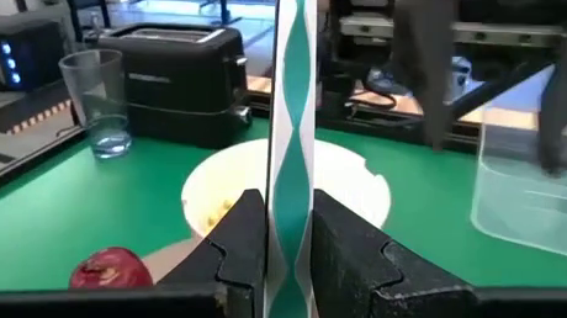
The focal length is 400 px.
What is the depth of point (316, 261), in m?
0.091
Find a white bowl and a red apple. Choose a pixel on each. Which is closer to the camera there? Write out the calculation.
White bowl: pixel (233, 171), depth ~ 42.9 cm
Red apple: pixel (112, 269), depth ~ 30.3 cm
Comparison: 30.3 < 42.9
Closer to the camera: red apple
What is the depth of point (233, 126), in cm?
63.1
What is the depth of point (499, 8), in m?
0.201
